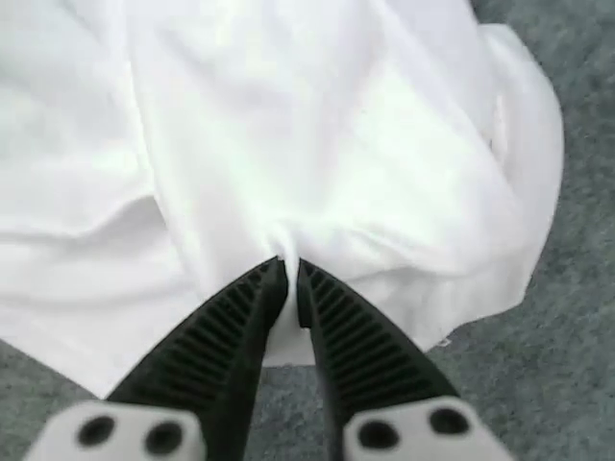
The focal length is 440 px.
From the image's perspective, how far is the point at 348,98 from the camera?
0.143 metres

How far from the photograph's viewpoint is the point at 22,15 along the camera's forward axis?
0.129m

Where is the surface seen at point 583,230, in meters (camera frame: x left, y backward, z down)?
(-0.111, -0.173, 0.003)

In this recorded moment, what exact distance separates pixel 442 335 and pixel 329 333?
3.45 inches

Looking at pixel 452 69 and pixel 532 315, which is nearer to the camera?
pixel 452 69

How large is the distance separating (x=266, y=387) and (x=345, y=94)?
4.83 inches

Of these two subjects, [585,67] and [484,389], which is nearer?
[585,67]

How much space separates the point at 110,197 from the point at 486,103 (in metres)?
0.129

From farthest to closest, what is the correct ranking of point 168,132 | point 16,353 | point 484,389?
point 484,389
point 16,353
point 168,132

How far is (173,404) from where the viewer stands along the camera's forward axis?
82 millimetres

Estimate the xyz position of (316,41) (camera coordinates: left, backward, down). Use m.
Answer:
(-0.004, -0.136, -0.057)

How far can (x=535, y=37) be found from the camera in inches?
5.79

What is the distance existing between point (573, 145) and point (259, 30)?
12.0cm

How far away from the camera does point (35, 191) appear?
0.144 metres

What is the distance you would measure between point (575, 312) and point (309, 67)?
0.152 metres

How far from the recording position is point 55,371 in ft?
0.564

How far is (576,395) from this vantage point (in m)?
0.202

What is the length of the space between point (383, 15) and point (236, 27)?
0.150 feet

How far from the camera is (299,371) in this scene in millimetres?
183

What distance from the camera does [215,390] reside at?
0.282ft

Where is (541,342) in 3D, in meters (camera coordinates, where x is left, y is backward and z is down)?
(-0.104, -0.190, 0.051)

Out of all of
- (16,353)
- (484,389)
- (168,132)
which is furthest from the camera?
(484,389)

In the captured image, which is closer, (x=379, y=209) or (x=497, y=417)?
(x=379, y=209)
